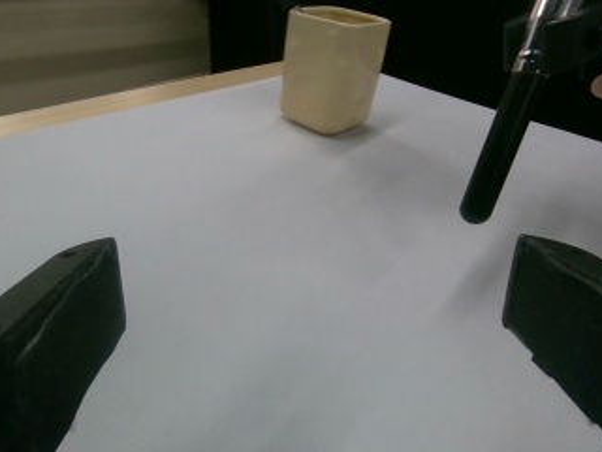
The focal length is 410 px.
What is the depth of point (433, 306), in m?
0.244
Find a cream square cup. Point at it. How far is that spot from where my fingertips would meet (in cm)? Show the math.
Where the fingertips would meet: at (308, 253), depth ≈ 11.4 cm
Cream square cup: at (337, 36), depth ≈ 36.2 cm
Forward = object depth - fingertip depth = 36.2 - 11.4 = 24.8 cm
Right of the fingertips ≈ 4.8 cm
Down from the fingertips ≈ -17.6 cm
Straight-line distance = √(forward² + right² + down²) = √(24.8² + 4.8² + (-17.6)²) = 30.8 cm
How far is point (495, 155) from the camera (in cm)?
20.5
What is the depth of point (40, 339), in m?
0.063
